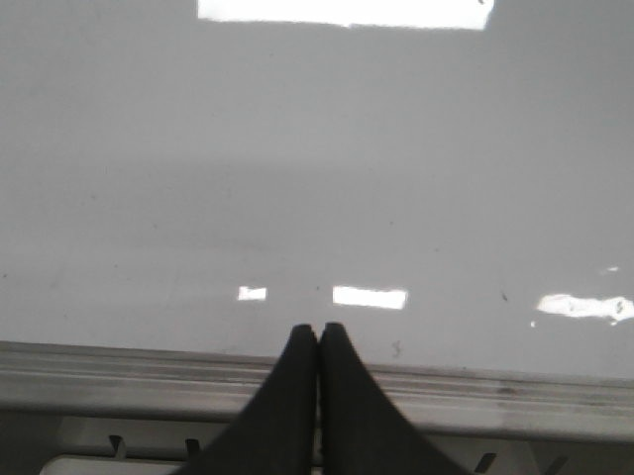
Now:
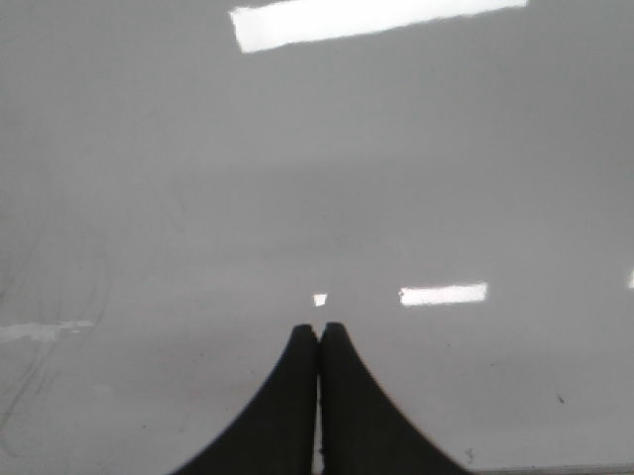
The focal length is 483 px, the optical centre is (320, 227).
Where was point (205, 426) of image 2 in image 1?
[83, 285]
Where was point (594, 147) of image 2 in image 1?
[580, 35]
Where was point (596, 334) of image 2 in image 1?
[551, 236]
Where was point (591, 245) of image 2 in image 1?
[561, 140]
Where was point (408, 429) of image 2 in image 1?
on the gripper
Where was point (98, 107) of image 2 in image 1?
out of view
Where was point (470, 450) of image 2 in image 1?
[396, 347]
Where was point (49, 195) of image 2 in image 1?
out of view
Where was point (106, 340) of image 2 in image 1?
out of view
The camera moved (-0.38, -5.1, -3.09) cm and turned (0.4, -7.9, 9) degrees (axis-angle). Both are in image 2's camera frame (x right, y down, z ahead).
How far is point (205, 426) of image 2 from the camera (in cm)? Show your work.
Match in image 1: (83, 285)
Lens distortion: small
With the camera's turn undone = (83, 285) rotated by (-0.4, 7.9, -9) degrees = (172, 315)
Parallax in y = 315 - 426 = -111 px
Pixels from centre = 315 - 227 = 88 px
Depth = (focal length · move down - pixels from centre · move ahead) / parallax = (483 · (-5.1) - 88 · (-3.09)) / (-111) = (-2463.3 - (-271.92)) / (-111) = -2191.38 / (-111) = 19.7 cm
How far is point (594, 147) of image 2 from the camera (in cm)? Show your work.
Match in image 1: (580, 35)
Lens distortion: small
With the camera's turn undone = (580, 35) rotated by (-0.4, 7.9, -9) degrees = (635, -24)
Parallax in y = -24 - 147 = -171 px
Pixels from centre = -24 - 227 = -251 px
Depth = (focal length · move down - pixels from centre · move ahead) / parallax = (483 · (-5.1) - (-251) · (-3.09)) / (-171) = (-2463.3 - 775.59) / (-171) = -3238.89 / (-171) = 18.9 cm
